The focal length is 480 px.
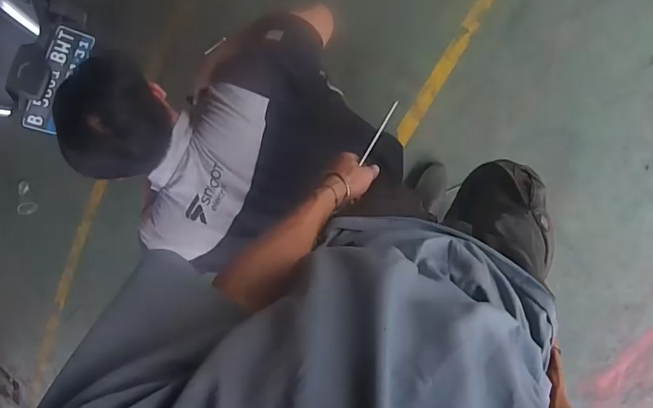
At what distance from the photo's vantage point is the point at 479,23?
4.279ft

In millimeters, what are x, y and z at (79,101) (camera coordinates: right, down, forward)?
(-405, -152, 695)

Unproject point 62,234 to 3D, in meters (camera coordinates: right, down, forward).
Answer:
(-1.068, 0.152, 1.736)

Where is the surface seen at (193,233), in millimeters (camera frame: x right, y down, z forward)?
(-247, 59, 874)

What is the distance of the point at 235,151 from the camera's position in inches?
32.84

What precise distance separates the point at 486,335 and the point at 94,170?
0.64m

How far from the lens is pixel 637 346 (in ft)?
4.83

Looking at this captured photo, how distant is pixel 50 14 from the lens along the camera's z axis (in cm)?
108.8

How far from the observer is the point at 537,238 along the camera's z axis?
684mm

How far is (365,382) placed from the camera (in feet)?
0.79

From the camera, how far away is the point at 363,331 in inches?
11.15

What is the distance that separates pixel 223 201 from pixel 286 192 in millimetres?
116

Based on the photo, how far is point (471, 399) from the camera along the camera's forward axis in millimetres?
274

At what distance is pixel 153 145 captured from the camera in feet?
2.58

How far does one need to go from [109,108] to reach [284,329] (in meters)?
0.58

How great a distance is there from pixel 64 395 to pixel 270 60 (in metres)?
0.73
